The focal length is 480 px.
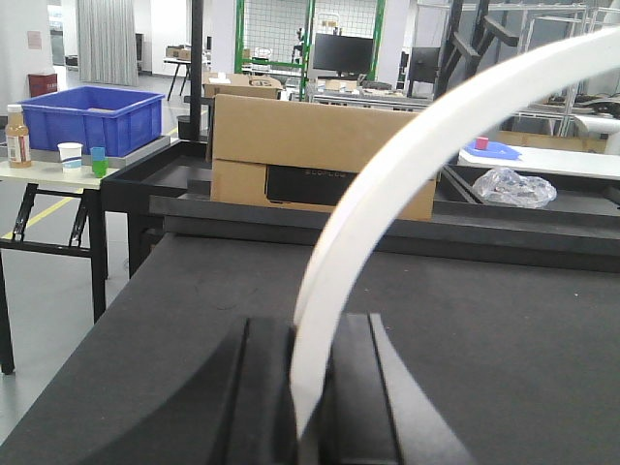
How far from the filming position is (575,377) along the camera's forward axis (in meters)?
0.661

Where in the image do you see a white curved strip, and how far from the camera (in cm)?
[407, 145], 8.4 cm

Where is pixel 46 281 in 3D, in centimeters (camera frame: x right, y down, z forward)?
(-119.4, 33.1, 227.0)

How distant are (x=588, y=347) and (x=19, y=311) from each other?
2093 mm

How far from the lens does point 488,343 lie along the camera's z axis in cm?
72.3

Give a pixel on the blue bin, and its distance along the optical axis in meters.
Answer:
(92, 116), 1.509 meters

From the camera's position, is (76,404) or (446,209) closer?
(76,404)

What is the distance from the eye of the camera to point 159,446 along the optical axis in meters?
0.066

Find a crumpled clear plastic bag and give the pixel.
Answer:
(518, 187)

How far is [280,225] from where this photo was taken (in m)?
0.981

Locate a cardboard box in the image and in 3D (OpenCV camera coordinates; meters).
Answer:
[320,156], at (0.042, -0.111, 0.966)

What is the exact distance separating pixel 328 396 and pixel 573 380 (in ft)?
2.328

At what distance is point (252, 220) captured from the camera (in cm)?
97.5

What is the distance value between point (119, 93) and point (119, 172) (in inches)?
21.42

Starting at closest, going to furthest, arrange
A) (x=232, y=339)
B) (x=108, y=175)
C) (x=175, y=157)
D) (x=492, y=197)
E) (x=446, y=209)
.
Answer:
(x=232, y=339) → (x=446, y=209) → (x=108, y=175) → (x=492, y=197) → (x=175, y=157)

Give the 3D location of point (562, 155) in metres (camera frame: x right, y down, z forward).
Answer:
(1.345, -0.285, 2.467)

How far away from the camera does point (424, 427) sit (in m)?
0.073

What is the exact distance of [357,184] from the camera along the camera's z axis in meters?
0.089

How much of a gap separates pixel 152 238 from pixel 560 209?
1.429m

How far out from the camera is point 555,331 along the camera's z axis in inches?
30.28

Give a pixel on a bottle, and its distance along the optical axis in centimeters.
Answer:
[15, 136], 143.4 centimeters

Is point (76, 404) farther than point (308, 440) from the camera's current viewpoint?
Yes
